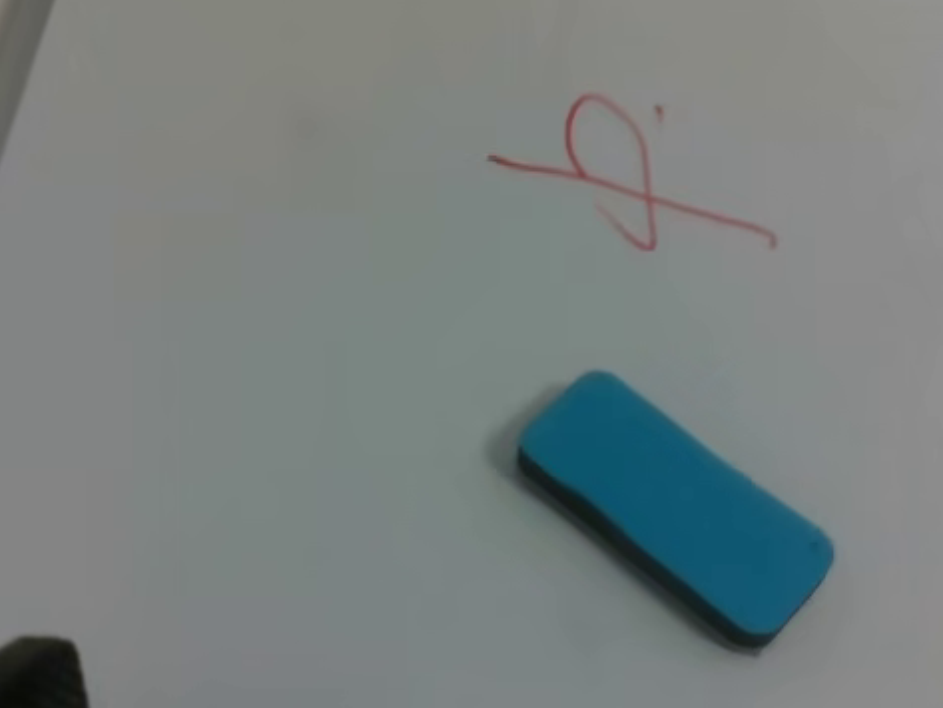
the eraser distance from viewpoint = 16.0 in
the scribble distance from viewpoint = 19.0 in
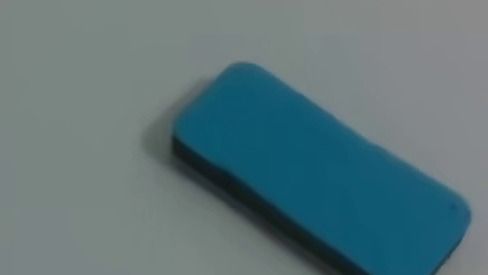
the eraser distance from viewpoint = 15.7 in
